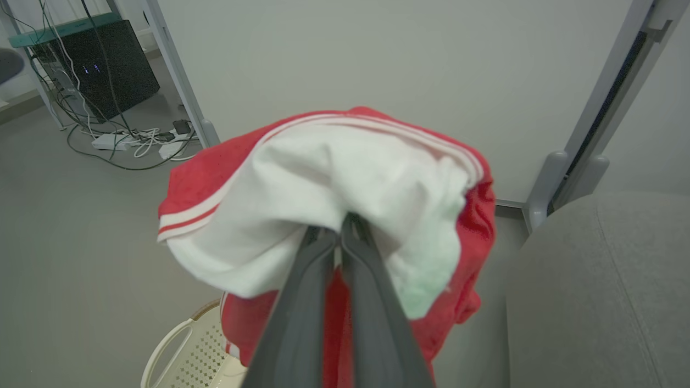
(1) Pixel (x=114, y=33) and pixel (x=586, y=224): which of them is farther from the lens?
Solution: Pixel (x=114, y=33).
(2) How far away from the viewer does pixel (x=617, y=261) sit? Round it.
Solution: 27 cm.
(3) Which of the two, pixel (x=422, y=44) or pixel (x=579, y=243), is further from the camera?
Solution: Pixel (x=422, y=44).
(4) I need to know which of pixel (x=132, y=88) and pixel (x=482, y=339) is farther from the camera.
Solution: Pixel (x=132, y=88).
